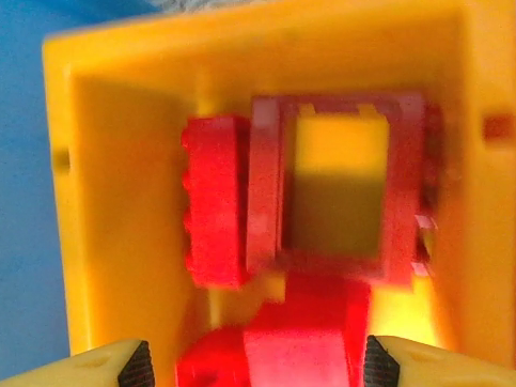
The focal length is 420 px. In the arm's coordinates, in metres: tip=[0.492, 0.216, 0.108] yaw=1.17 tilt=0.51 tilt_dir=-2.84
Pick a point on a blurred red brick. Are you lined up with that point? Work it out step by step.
Blurred red brick: at (303, 365)
Spot straight below the gripper: (304, 300)
Gap right in the image ≈ 0.003 m
Gap up in the image ≈ -0.016 m
Image right, in the arm's axes = (cos(yaw), sin(yaw)) = (cos(1.17), sin(1.17)) = (0.390, 0.921)
Image up, in the arm's axes = (-sin(yaw), cos(yaw)) = (-0.921, 0.390)
Move = gap right × image right + gap up × image up = 0.003 × (0.390, 0.921) + (-0.016) × (-0.921, 0.390) = (0.016, -0.003) m
Target = tip + move = (0.492, 0.216) + (0.016, -0.003) = (0.508, 0.213) m
Length of the move = √(0.016² + (-0.003)²) = 0.016 m
Lined up (within 0.02 m)? 0.016 < 0.02, so yes
